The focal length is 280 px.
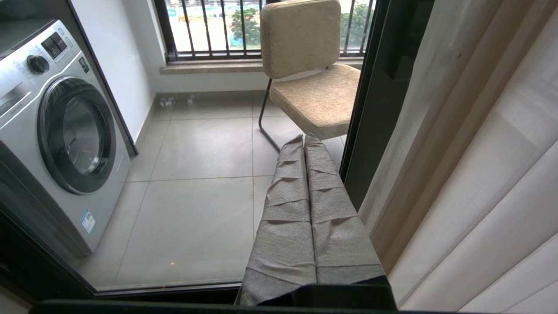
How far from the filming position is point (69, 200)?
104.5 cm

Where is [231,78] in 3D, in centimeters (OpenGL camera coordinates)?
(-37.5, 58.5, -208.9)

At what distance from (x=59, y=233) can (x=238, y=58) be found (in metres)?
1.548

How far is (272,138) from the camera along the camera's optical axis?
1847 millimetres

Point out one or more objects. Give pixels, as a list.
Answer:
- curtains [479,152]

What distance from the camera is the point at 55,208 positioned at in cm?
97.3

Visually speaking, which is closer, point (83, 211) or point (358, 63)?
point (83, 211)

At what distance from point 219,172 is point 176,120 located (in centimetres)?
61.3

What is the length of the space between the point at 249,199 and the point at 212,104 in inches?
37.16

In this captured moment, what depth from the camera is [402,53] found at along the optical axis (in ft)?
1.444

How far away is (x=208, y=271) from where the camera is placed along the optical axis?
1.202 meters

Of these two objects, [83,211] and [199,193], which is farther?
[199,193]

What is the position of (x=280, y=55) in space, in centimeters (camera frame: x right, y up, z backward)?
(-1.0, 57.0, -157.6)

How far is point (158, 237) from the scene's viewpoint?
4.325 feet

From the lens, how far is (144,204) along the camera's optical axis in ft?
4.758

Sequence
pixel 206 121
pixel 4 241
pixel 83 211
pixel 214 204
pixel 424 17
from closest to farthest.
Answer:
pixel 424 17, pixel 4 241, pixel 83 211, pixel 214 204, pixel 206 121

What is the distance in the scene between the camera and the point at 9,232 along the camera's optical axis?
716 mm

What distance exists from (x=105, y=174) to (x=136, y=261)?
16.29 inches
